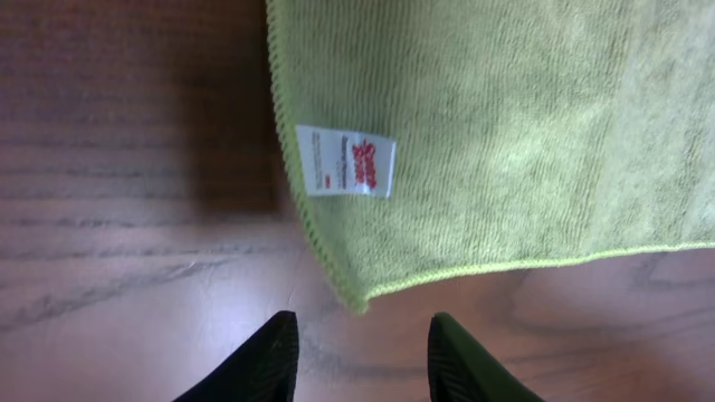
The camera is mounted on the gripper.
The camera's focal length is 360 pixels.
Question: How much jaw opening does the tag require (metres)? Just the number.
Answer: 0.022

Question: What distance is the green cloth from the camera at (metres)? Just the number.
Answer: 0.141

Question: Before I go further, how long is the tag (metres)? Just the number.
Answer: 0.034

